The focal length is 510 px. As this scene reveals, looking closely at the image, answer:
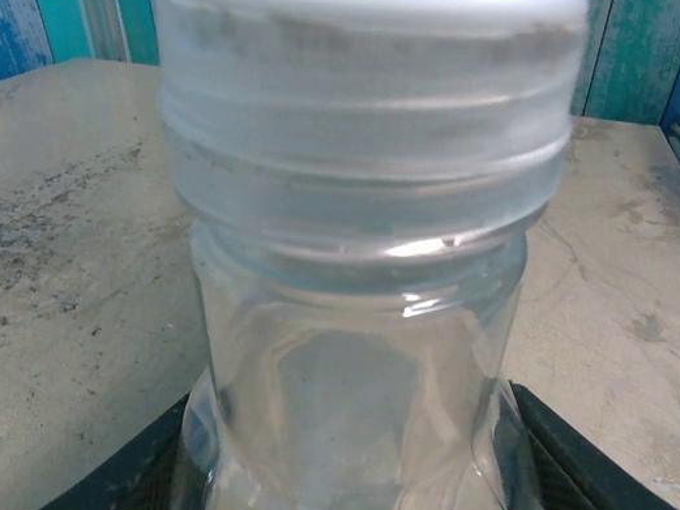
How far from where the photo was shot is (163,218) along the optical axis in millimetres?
329

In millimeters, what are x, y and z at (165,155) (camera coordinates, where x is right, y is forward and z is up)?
(-140, 411, 80)

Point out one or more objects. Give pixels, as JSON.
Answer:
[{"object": "white cap", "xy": [366, 68]}]

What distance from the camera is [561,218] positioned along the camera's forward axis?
334 mm

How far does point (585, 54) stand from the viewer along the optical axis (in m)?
0.530

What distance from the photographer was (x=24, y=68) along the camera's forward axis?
623mm

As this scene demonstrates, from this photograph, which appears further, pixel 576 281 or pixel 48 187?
pixel 48 187

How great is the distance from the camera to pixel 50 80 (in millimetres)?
586

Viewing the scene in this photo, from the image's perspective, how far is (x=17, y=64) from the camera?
616 mm

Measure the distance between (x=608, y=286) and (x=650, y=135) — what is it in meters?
0.276

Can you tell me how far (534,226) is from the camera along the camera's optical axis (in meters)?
0.323

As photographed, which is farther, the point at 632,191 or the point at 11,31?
the point at 11,31

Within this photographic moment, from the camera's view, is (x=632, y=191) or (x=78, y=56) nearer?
(x=632, y=191)

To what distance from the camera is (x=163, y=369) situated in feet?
0.728

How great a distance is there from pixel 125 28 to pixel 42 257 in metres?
0.544

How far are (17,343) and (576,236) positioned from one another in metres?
0.310

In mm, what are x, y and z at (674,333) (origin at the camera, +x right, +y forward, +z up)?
(162, 241, -38)

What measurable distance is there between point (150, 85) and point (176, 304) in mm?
406
